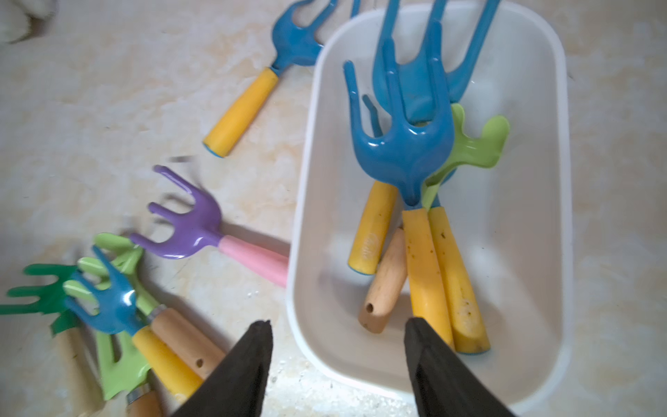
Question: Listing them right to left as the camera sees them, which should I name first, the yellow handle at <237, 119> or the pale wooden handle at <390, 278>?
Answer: The pale wooden handle.

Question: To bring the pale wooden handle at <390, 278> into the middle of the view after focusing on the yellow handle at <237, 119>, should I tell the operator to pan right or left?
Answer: Right.

